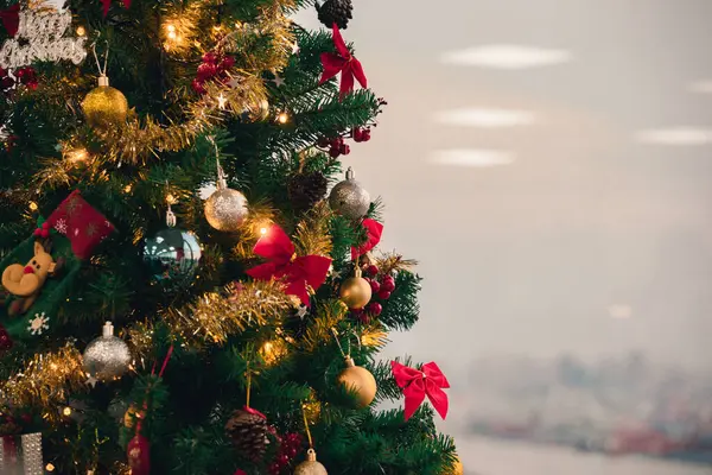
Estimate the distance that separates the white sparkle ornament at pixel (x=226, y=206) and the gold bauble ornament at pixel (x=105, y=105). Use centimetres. 20.7 cm.
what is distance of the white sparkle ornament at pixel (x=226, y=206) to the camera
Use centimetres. 173.6 cm.
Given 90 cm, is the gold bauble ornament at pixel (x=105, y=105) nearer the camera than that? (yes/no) No.
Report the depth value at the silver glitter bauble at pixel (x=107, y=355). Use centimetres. 167.4 cm.
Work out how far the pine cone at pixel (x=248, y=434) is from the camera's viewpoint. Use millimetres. 1672 mm.
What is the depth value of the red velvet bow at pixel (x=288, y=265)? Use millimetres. 1784 mm.
